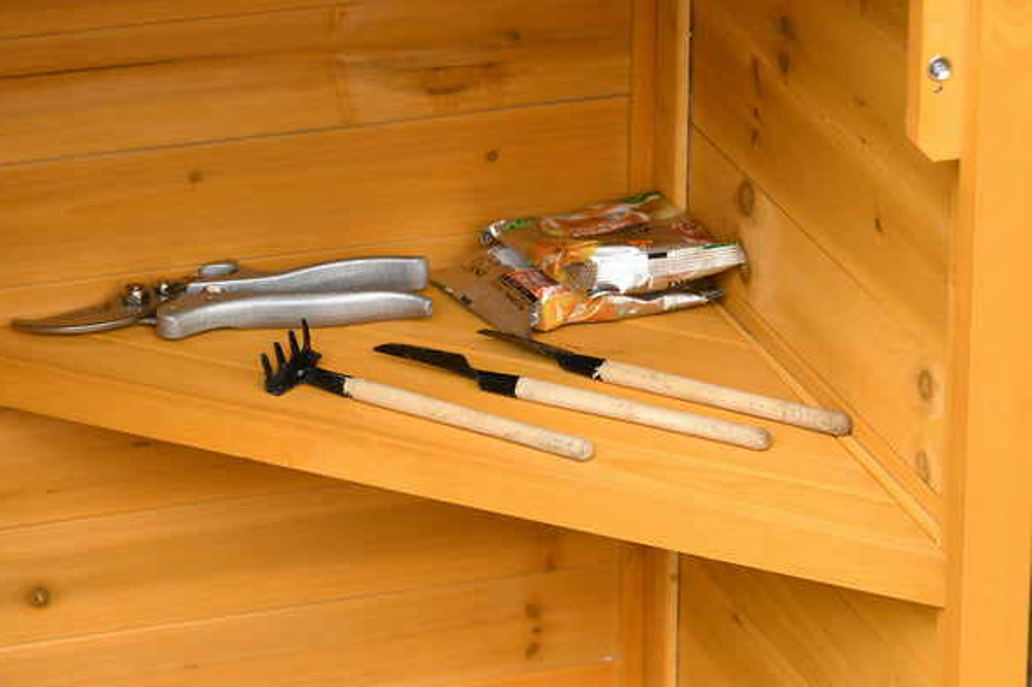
the spot at pixel <105, 508> distance from viewpoint (metres)	1.47
real distance the spot at pixel <104, 121> to the colorful printed packet at <617, 247> (metres)	0.28
the colorful printed packet at <617, 247> distance from lens (metres)	1.38
the spot at pixel <104, 121> camera distance (metres)	1.40
distance camera to the spot at pixel <913, 651> (metres)	1.21
the spot at pixel <528, 472> camera distance (metres)	1.23
d(the spot at pixel <528, 472>, the spot at pixel <913, 651>) (metres)	0.19
